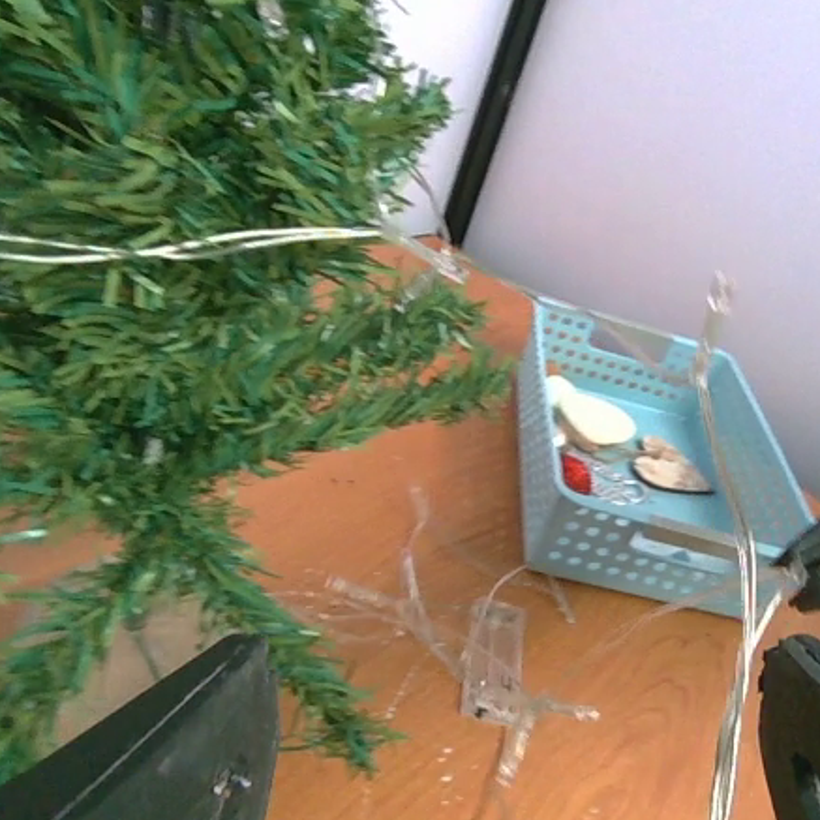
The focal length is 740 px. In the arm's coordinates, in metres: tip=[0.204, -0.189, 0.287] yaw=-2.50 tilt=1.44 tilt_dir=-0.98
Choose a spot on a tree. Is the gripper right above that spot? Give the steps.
Tree: at (137, 104)
Going straight down, the gripper lands: below the picture
Gap right in the picture ≈ -0.090 m
Gap up in the picture ≈ 0.092 m
Picture right, in the arm's axes = (cos(yaw), sin(yaw)) = (cos(-2.50), sin(-2.50)) = (-0.801, -0.598)
Picture up, in the arm's axes = (-sin(yaw), cos(yaw)) = (0.598, -0.801)
Move = gap right * picture right + gap up * picture up = -0.090 * (-0.801, -0.598) + 0.092 * (0.598, -0.801) = (0.127, -0.020) m
Goal = tip + move = (0.204, -0.189) + (0.127, -0.020) = (0.331, -0.209) m
Distance to move = sqrt(0.127^2 + (-0.020)^2) = 0.129 m
Lined up (within 0.02 m)? 0.129 >= 0.02, so no
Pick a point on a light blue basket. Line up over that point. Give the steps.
Light blue basket: at (663, 548)
Going straight down, the gripper lands: below the picture
Gap right in the picture ≈ 0.184 m
Gap up in the picture ≈ 0.308 m
Picture right, in the arm's axes = (cos(yaw), sin(yaw)) = (cos(-2.50), sin(-2.50)) = (-0.801, -0.598)
Picture up, in the arm's axes = (-sin(yaw), cos(yaw)) = (0.598, -0.801)
Move = gap right * picture right + gap up * picture up = 0.184 * (-0.801, -0.598) + 0.308 * (0.598, -0.801) = (0.037, -0.357) m
Goal = tip + move = (0.204, -0.189) + (0.037, -0.357) = (0.241, -0.546) m
Distance to move = sqrt(0.037^2 + (-0.357)^2) = 0.359 m
Already lined up (within 0.02 m)? 0.359 >= 0.02, so no
